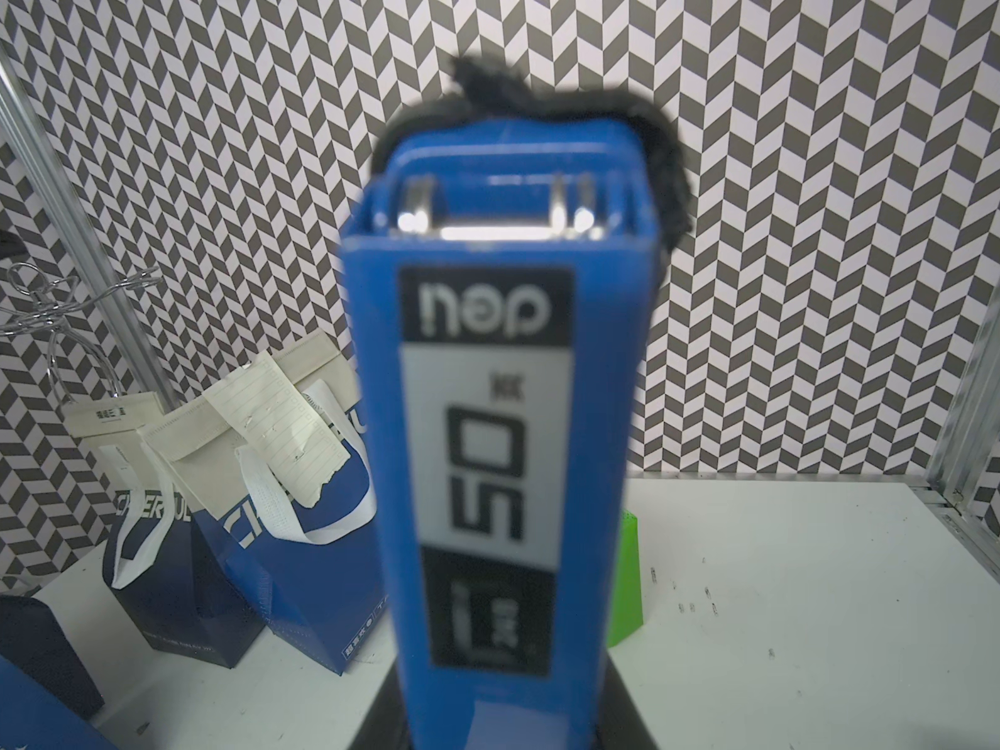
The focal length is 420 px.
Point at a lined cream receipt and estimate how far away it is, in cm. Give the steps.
Position in the image: (254, 397)
Edges: (255, 451), (308, 405)
Apparent size = √((308 − 255)² + (451 − 405)²) = 70 px
Physical size ≈ 6.6 cm
Depth = focal length × physical size ÷ apparent size = 420 × 6.6 ÷ 70 = 39.6 cm
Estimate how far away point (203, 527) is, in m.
0.37
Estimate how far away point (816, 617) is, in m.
0.40
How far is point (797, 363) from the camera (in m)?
0.49
